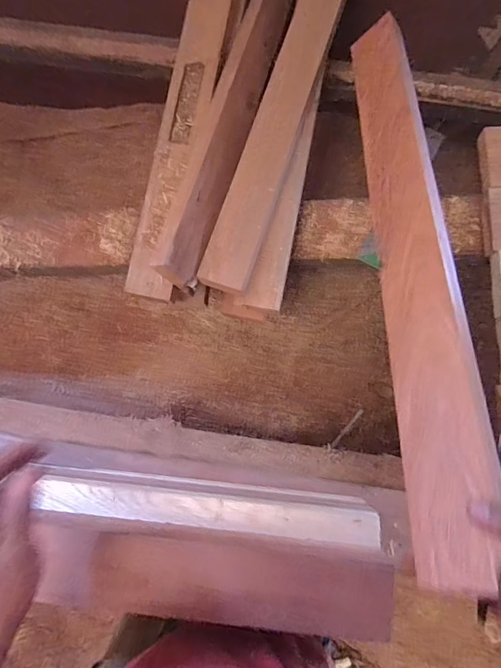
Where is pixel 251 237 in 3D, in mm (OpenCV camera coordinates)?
(3, -154, 640)

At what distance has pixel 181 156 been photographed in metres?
0.697

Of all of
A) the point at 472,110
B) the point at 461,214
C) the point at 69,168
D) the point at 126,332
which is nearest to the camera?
the point at 461,214

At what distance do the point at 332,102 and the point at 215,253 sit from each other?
0.727m

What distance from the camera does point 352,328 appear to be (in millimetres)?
988

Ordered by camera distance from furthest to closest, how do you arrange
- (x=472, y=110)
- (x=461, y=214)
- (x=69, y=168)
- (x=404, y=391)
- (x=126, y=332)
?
(x=69, y=168) → (x=126, y=332) → (x=472, y=110) → (x=461, y=214) → (x=404, y=391)

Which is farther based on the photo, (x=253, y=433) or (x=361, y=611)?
(x=253, y=433)

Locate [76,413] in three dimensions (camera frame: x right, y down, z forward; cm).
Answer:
(-33.6, 15.6, 80.2)

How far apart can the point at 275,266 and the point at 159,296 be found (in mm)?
193

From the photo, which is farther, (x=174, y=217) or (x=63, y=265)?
(x=63, y=265)

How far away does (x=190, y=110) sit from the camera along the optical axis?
0.710 meters

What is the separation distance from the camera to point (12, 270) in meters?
0.830

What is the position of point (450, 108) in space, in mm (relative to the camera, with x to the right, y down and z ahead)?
(412, -462, 795)

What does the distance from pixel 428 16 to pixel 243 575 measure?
1.198 meters

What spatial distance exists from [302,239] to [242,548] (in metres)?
0.517

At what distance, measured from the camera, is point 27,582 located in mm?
332

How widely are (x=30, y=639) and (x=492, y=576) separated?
1526 millimetres

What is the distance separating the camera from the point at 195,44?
0.721 meters

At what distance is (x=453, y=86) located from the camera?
782 mm

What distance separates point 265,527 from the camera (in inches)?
19.43

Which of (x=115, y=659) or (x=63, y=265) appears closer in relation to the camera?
(x=115, y=659)

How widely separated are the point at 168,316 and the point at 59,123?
961mm

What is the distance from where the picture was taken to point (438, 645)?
1.193 metres
